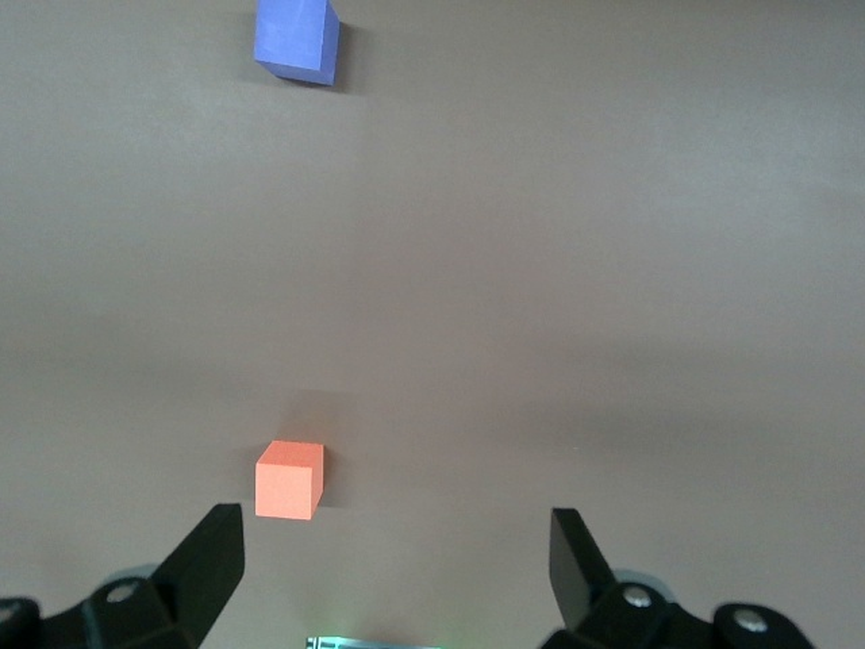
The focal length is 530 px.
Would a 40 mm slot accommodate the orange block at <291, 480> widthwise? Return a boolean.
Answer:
False
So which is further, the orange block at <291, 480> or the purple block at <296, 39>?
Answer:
The orange block.
